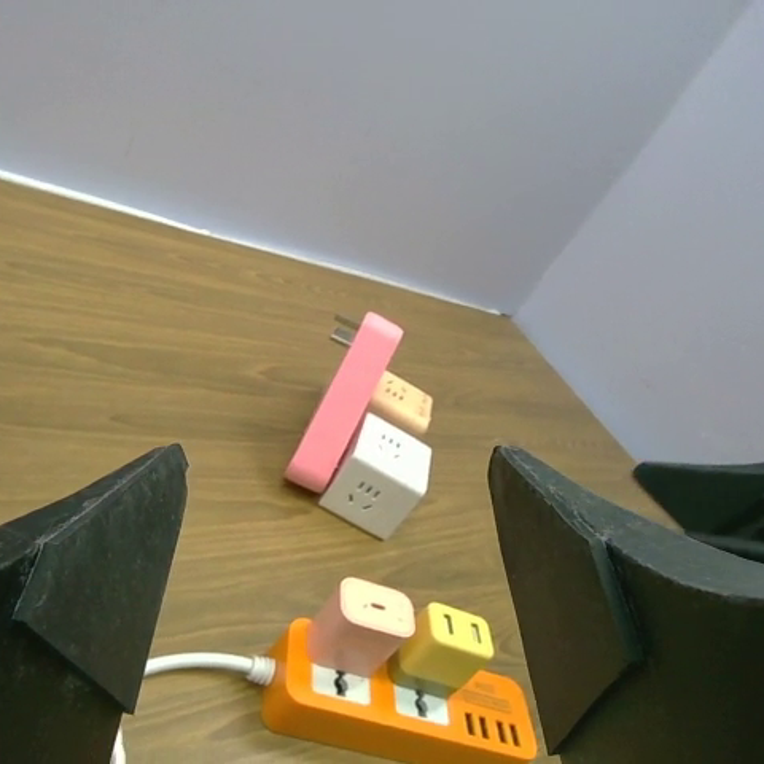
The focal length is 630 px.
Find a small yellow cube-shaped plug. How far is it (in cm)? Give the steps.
Pixel: (448, 648)
Edge pixels: (431, 691), (458, 609)
Size in pixels = sqrt((458 - 431)^2 + (691 - 609)^2) = 86 px
Physical size: about 4.8 cm
Distance from the camera = focal length * physical size / size in pixels = 630 * 4.8 / 86 = 35.2 cm
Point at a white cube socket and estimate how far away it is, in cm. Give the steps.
Pixel: (381, 481)
Edge pixels: (356, 524), (406, 434)
Size in pixels = sqrt((406 - 356)^2 + (524 - 434)^2) = 103 px
Physical size: about 7.7 cm
Distance from the camera = focal length * physical size / size in pixels = 630 * 7.7 / 103 = 47.1 cm
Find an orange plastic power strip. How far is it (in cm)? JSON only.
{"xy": [491, 731], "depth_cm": 34.8}
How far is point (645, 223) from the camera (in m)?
0.90
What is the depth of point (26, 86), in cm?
54.6
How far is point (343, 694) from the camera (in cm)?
31.8
